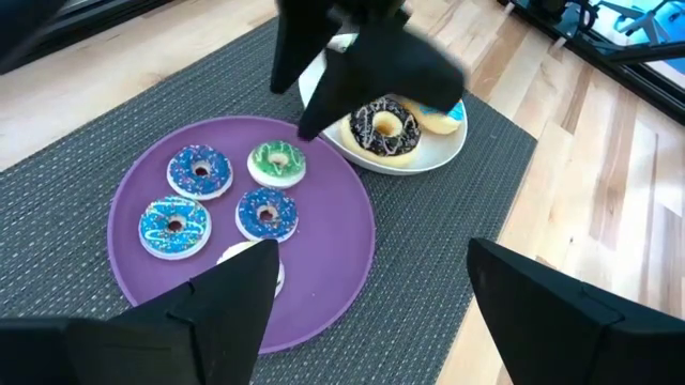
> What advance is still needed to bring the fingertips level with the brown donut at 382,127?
Around 250 mm.
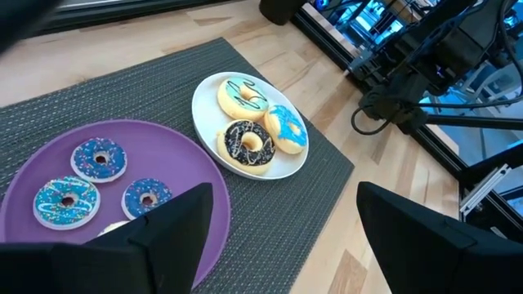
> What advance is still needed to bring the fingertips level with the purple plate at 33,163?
Around 115 mm.
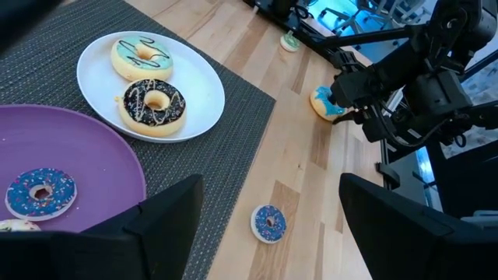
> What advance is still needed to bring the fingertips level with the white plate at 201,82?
Around 325 mm.
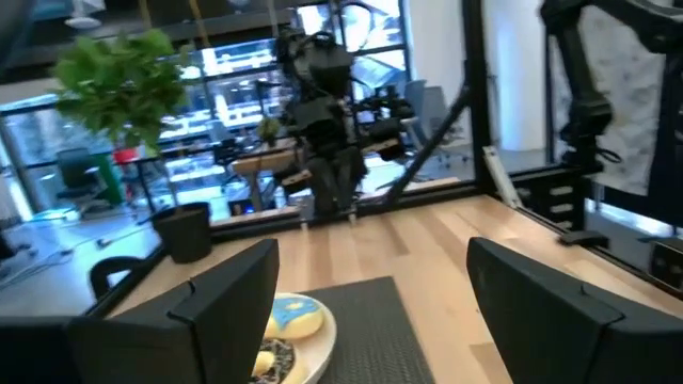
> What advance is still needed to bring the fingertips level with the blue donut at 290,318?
Around 206 mm.
